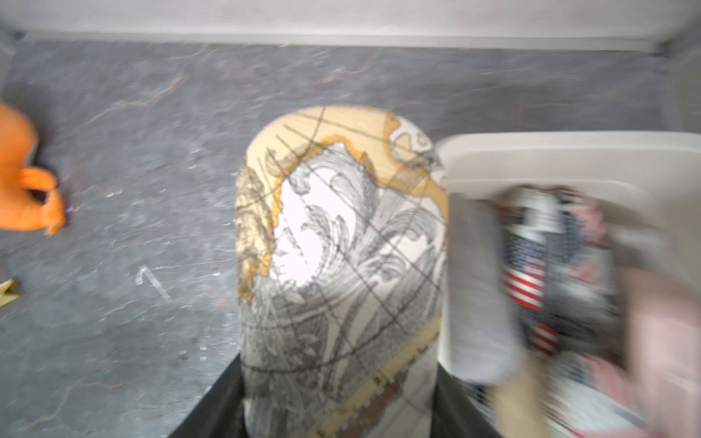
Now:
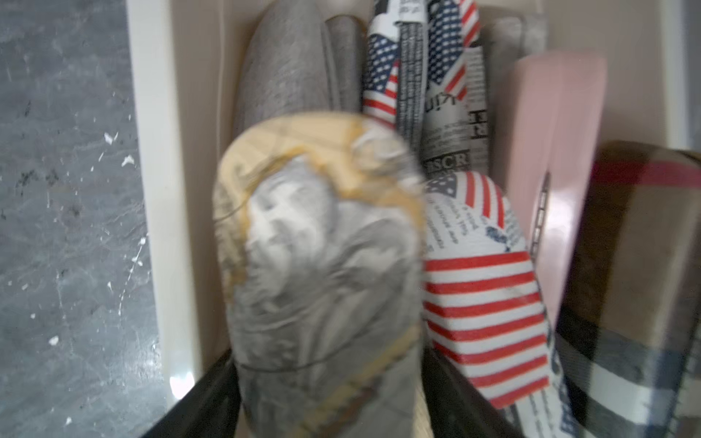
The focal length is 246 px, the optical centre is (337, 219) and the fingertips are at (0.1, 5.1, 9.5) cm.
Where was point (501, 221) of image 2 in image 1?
[629, 403]
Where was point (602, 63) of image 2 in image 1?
out of view
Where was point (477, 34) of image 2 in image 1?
[606, 241]
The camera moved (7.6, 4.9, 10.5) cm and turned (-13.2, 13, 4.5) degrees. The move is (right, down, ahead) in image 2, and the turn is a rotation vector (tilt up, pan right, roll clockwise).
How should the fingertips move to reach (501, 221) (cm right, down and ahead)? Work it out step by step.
In image 1: (629, 403)
Lens distortion: small, but non-square pixels can throw off triangulation
Depth by eye ~ 9.2 cm
Right of the camera = (x - centre x) * depth / focal length = (501 - 337) * 9.2 / 246 = 6.1 cm
Down from the camera = (y - centre y) * depth / focal length = (221 - 219) * 9.2 / 246 = 0.1 cm
Offset = (right, down, depth) - fingertips = (6.1, 0.1, 9.2) - (0.1, 5.1, 9.5) = (6.0, -5.0, -0.3) cm
Between the fingers? no
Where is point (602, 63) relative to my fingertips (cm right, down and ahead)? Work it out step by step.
In image 1: out of view, so can't triangulate
Depth by eye ~ 9.2 cm
Right of the camera ~ 10.0 cm
Down from the camera ~ -5.5 cm
Offset = (right, down, depth) - fingertips = (10.0, -5.5, 9.2) - (0.1, 5.1, 9.5) = (9.9, -10.6, -0.3) cm
Between the fingers? no
